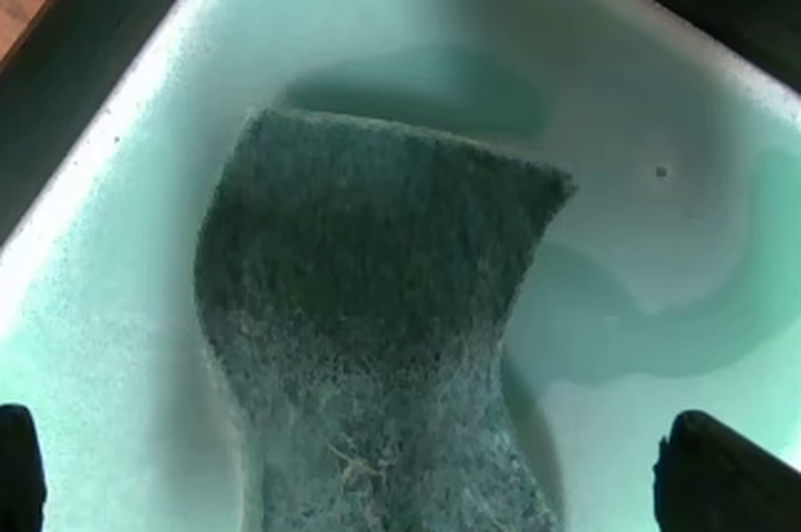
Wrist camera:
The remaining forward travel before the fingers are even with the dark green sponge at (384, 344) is 39 millimeters.
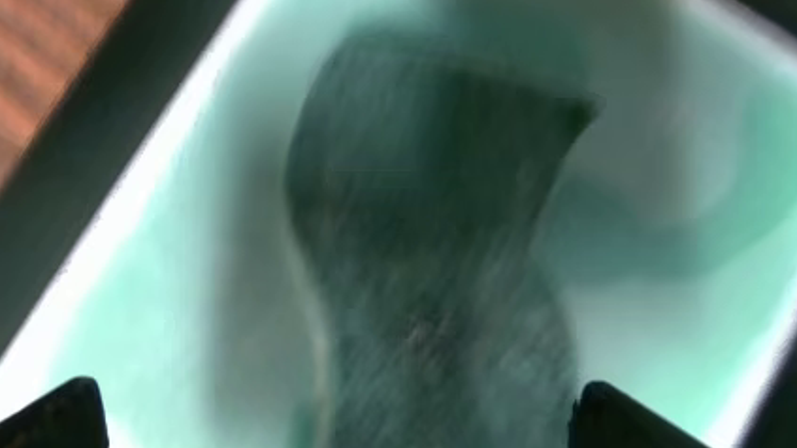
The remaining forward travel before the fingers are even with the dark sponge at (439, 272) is 37 millimeters.
